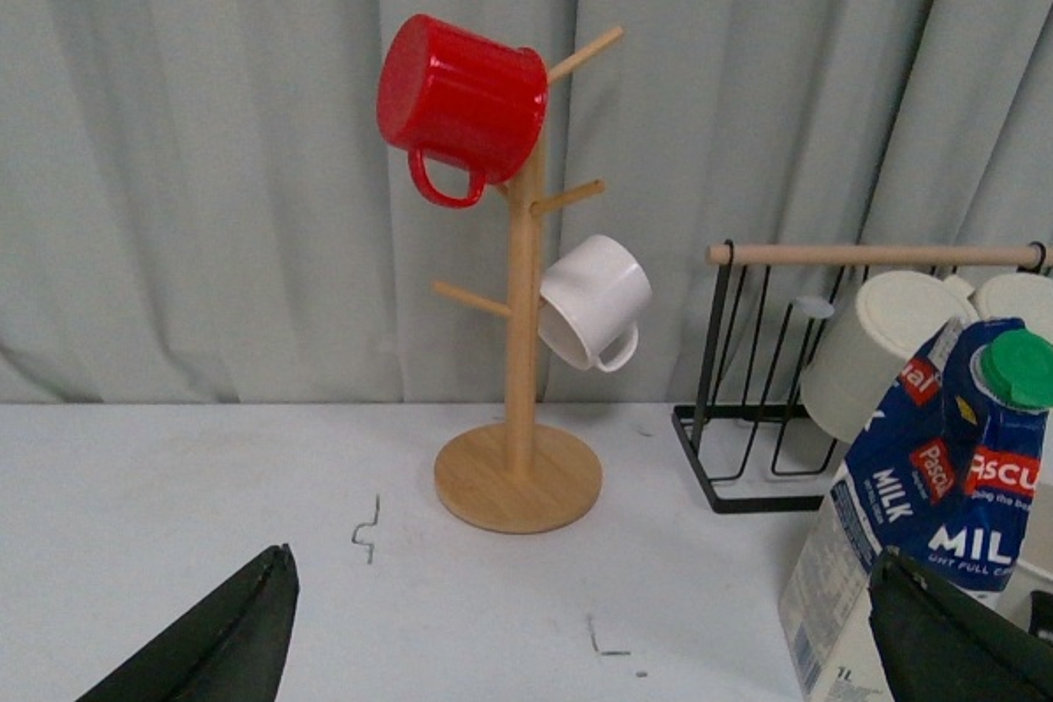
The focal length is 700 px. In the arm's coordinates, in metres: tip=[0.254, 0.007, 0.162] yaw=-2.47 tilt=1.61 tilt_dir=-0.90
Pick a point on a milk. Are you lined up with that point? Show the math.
Milk: pixel (922, 516)
Spot straight below the gripper: below the image
Gap right in the image ≈ 0.181 m
Gap up in the image ≈ 0.169 m
Image right, in the arm's axes = (cos(yaw), sin(yaw)) = (cos(-2.47), sin(-2.47)) = (-0.783, -0.622)
Image up, in the arm's axes = (-sin(yaw), cos(yaw)) = (0.622, -0.783)
Move = gap right × image right + gap up × image up = 0.181 × (-0.783, -0.622) + 0.169 × (0.622, -0.783) = (-0.037, -0.245) m
Target = tip + move = (0.254, 0.007) + (-0.037, -0.245) = (0.217, -0.238) m
Length of the move = √((-0.037)² + (-0.245)²) = 0.248 m
Lined up (within 0.02 m)? 0.248 ≥ 0.02, so no
